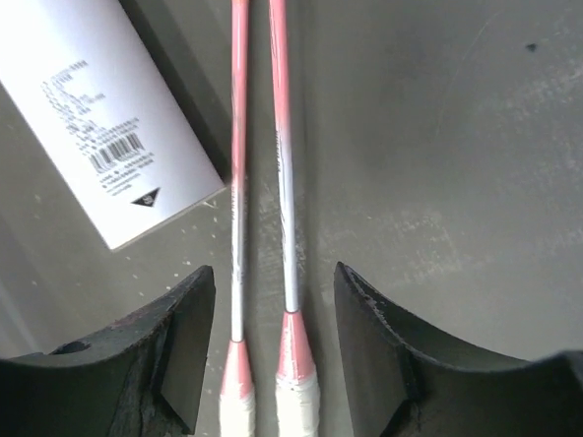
Which of these two is further from the camera: the spot at (319, 267), the white tube near (88, 99)? Tell me briefly.
The farther one is the spot at (319, 267).
camera to the spot at (544, 405) distance pls
Tell me briefly.
Close to 3.9 centimeters.
How far does the camera sit from the spot at (129, 96)? Tell me briefly.
About 16.6 centimeters from the camera.
Is the spot at (239, 124) more in the foreground than the spot at (330, 382)?
yes
